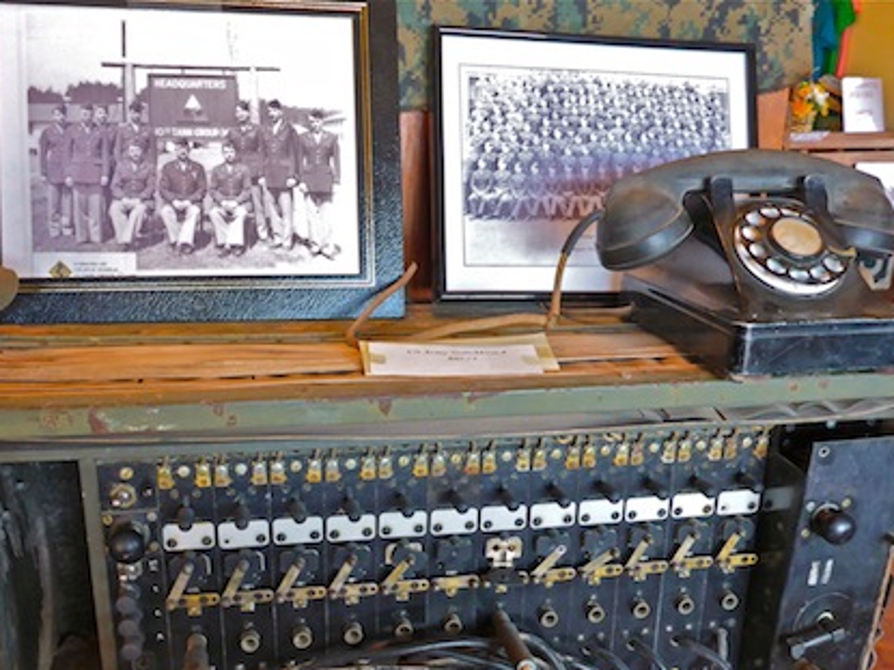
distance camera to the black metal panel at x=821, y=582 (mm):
1099
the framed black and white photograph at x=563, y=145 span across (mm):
315
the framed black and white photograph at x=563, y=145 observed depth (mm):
1222
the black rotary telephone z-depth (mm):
1028
